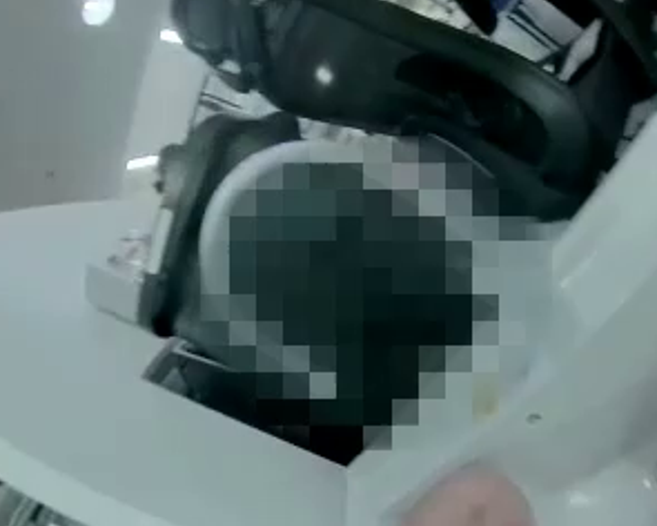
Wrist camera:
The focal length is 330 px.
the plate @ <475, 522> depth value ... 30 cm.
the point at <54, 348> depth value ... 53 cm.
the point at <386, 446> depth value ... 50 cm.
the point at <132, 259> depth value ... 197 cm.
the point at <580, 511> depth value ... 27 cm.
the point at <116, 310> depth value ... 187 cm.
